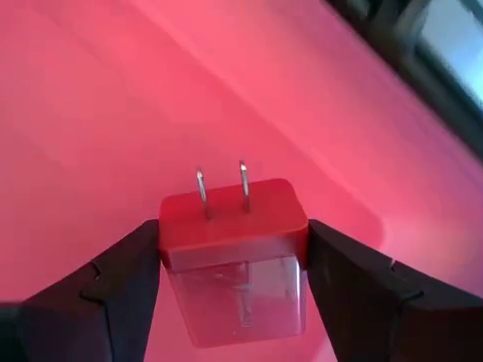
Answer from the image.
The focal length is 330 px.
### Let's figure out how wide the red plug adapter at (233, 232) is.
4.1 centimeters.

### Estimate how far from the lens the red plug adapter at (233, 232) is.
9.4 centimeters.

